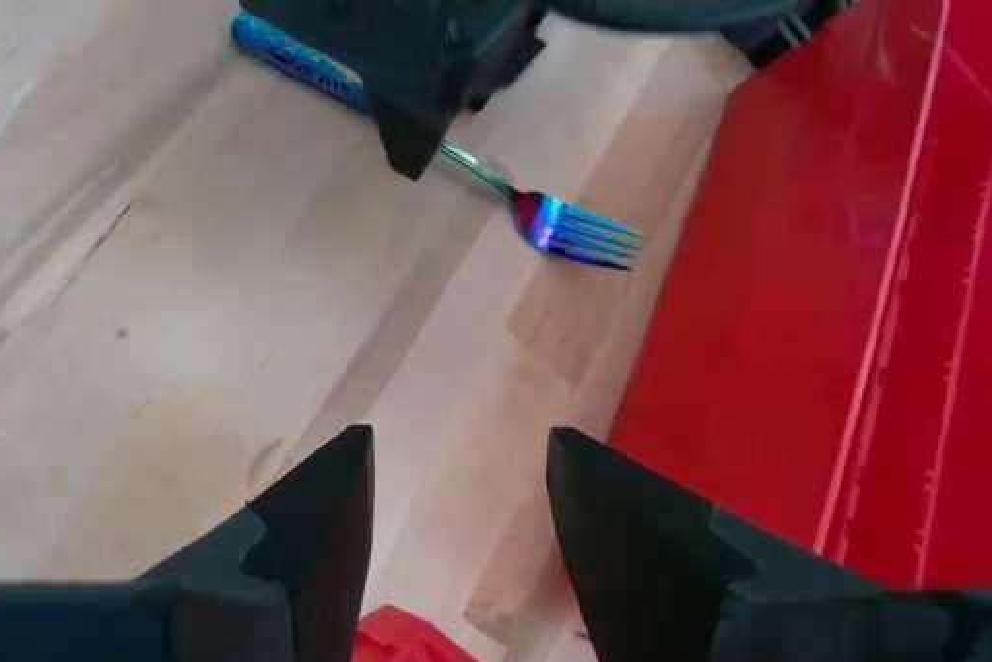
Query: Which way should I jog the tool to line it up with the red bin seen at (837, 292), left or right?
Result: Right
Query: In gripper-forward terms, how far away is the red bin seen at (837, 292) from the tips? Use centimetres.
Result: ~9.8 cm
